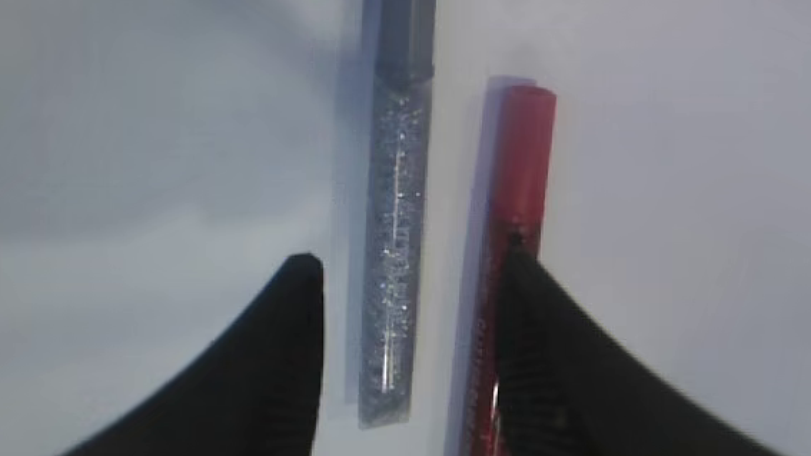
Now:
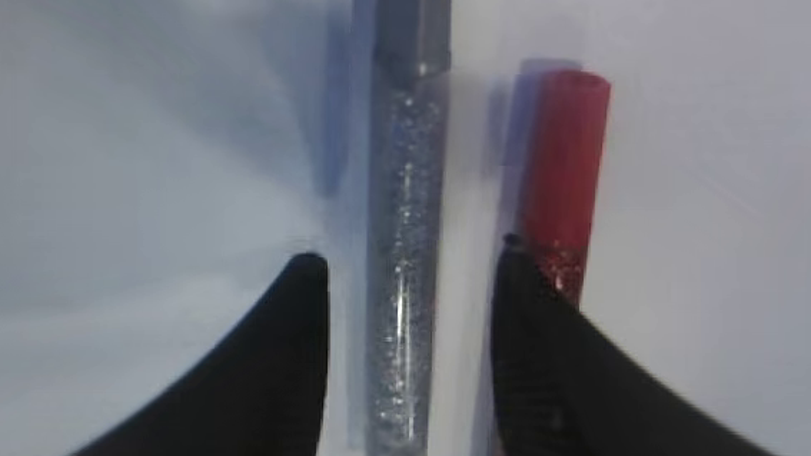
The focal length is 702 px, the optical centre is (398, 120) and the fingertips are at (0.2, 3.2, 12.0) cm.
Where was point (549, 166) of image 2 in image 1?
[510, 157]
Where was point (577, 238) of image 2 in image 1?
[533, 215]
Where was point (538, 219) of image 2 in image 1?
[503, 200]
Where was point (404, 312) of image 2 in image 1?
[394, 271]
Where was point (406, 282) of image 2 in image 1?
[396, 246]
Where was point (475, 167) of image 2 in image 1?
[453, 158]
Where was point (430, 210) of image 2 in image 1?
[416, 188]
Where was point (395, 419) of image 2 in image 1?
[384, 365]
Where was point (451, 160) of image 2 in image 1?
[434, 152]
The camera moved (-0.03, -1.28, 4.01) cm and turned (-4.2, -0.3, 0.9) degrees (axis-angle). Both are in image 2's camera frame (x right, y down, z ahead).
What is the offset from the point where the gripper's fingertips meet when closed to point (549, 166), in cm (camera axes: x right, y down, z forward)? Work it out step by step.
Match in image 1: (510, 157)
Lens distortion: small
Corrected for the turn = (510, 157) rotated by (4.2, 0.3, -0.9) degrees = (514, 104)
Disparity in y = 104 - 166 = -62 px
Pixels from centre = 104 - 120 = -16 px
Depth = (focal length · move down - pixels from centre · move ahead) / disparity = (702 · (-1.28) - (-16) · 4.01) / (-62) = (-898.56 - (-64.16)) / (-62) = -834.4 / (-62) = 13.5 cm
Right of the camera = (x - centre x) · depth / focal length = (549 - 398) · 13.5 / 702 = 2.9 cm
Down from the camera = (y - centre y) · depth / focal length = (166 - 120) · 13.5 / 702 = 0.9 cm
From the fingertips = (right, down, depth) - fingertips = (2.9, 0.9, 13.5) - (0.2, 3.2, 12.0) = (2.7, -2.3, 1.5) cm
Would the fingertips close on that exact spot? no
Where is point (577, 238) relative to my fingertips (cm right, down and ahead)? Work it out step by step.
Match in image 1: (533, 215)
Lens distortion: small
Corrected for the turn = (533, 215) rotated by (4.2, 0.3, -0.9) degrees = (537, 161)
Disparity in y = 161 - 238 = -77 px
Pixels from centre = 161 - 120 = 41 px
Depth = (focal length · move down - pixels from centre · move ahead) / disparity = (702 · (-1.28) - 41 · 4.01) / (-77) = (-898.56 - 164.41) / (-77) = -1062.97 / (-77) = 13.8 cm
Right of the camera = (x - centre x) · depth / focal length = (577 - 398) · 13.8 / 702 = 3.5 cm
Down from the camera = (y - centre y) · depth / focal length = (238 - 120) · 13.8 / 702 = 2.3 cm
From the fingertips = (right, down, depth) - fingertips = (3.5, 2.3, 13.8) - (0.2, 3.2, 12.0) = (3.3, -0.9, 1.8) cm
Would the fingertips close on that exact spot? no
